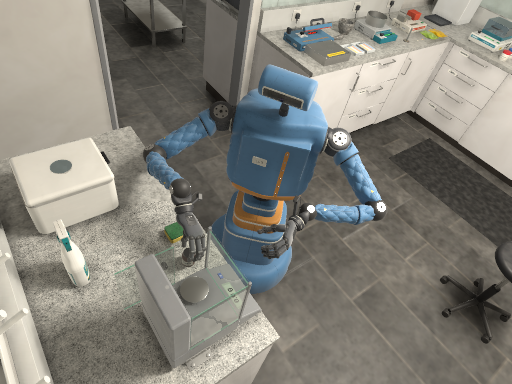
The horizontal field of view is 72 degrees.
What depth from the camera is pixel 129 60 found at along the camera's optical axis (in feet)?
12.410

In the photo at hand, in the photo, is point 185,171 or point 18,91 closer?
point 18,91

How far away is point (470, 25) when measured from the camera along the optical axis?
3.544 meters

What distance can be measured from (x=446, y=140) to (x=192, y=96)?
2.681m

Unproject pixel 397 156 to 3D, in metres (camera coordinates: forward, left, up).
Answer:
(3.376, -1.364, 0.342)

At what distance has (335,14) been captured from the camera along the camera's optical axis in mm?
2994

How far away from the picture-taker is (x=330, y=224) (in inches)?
105.28

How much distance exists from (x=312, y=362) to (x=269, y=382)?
27.3 centimetres

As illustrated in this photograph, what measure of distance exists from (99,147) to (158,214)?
0.474 m

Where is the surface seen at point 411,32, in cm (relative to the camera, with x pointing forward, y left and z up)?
(312.0, -138.6, 142.1)

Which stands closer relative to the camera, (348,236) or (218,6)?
(348,236)

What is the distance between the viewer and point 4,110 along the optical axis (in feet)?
6.539

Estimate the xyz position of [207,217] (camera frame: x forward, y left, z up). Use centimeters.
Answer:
(253.6, 35.1, -18.5)

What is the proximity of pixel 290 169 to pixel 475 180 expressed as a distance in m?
2.611

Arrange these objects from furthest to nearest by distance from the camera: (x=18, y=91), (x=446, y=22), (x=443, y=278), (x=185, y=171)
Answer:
(x=446, y=22)
(x=185, y=171)
(x=443, y=278)
(x=18, y=91)

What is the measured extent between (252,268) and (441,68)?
278.6cm

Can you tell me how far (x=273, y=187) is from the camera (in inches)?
64.33

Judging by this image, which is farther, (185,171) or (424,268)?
(185,171)

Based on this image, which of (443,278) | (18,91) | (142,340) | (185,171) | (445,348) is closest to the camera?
(142,340)

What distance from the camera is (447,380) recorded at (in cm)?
202.3

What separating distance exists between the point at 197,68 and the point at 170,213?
2906 mm

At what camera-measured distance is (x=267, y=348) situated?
1.140m

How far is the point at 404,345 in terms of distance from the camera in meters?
2.123
